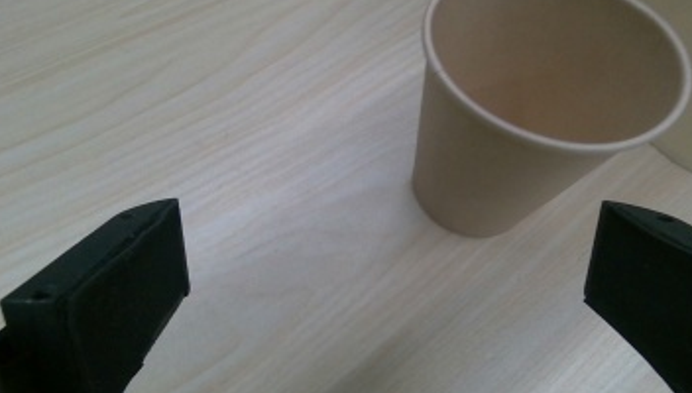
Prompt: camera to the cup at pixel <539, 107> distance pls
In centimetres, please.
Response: About 17.4 cm

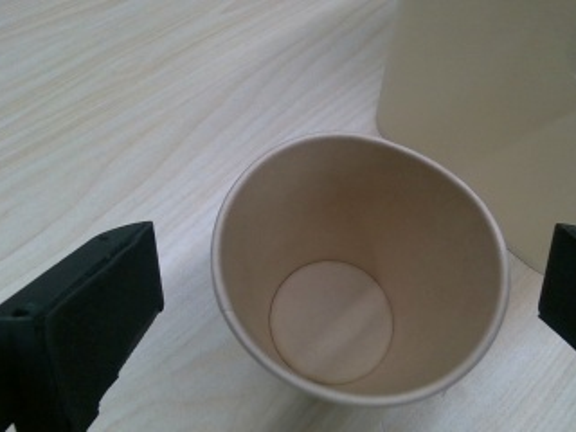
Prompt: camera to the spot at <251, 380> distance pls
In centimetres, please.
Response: About 16.1 cm

